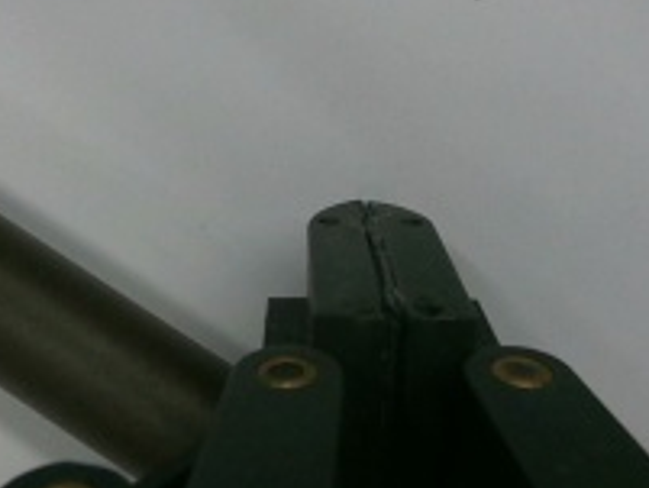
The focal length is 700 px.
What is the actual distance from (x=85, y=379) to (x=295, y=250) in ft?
0.14

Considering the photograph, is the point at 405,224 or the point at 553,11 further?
the point at 553,11

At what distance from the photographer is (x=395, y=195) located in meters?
0.12

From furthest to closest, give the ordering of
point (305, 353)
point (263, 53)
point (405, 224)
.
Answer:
point (263, 53) > point (405, 224) > point (305, 353)

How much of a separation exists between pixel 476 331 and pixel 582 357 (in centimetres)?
5.0

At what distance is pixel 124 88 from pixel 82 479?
7.3cm

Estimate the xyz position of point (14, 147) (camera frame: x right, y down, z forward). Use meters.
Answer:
(-0.049, -0.015, 0.109)

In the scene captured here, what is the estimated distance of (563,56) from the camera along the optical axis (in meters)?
0.13

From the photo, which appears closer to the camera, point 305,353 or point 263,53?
point 305,353

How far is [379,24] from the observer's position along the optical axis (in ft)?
0.41

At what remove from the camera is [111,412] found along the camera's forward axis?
0.08 meters

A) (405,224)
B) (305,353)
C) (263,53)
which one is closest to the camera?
(305,353)

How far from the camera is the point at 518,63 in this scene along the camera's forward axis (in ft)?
0.42

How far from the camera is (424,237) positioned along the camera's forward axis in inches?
3.56

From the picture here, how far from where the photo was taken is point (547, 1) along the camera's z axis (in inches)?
5.19

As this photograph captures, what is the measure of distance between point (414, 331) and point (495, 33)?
0.07 metres

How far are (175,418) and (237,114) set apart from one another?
56 millimetres

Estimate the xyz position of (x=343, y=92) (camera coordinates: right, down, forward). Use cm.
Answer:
(0.3, -2.6, 12.0)

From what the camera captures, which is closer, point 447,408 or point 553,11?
point 447,408

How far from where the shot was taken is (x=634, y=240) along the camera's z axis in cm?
12.4

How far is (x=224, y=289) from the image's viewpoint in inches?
4.30

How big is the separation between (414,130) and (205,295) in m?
0.05

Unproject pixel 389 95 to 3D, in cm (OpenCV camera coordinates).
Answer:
(1.1, -2.6, 12.2)
